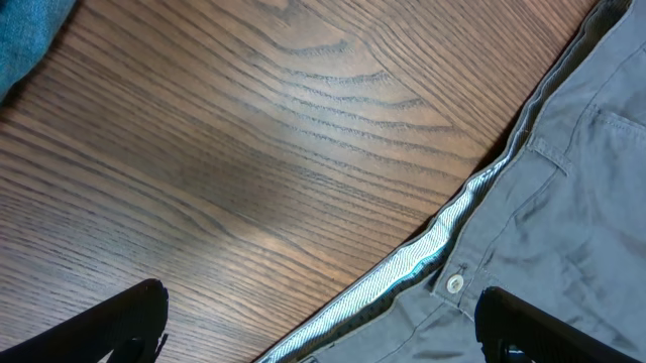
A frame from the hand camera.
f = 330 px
Which is nearer to the fingertips of the gripper, the blue denim @ column 32, row 18 or the grey shorts @ column 543, row 236?
Answer: the blue denim
